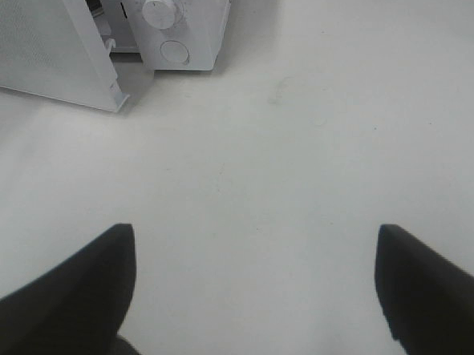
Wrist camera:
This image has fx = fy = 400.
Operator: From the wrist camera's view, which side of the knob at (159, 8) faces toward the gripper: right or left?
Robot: right
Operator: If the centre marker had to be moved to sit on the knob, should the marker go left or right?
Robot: left
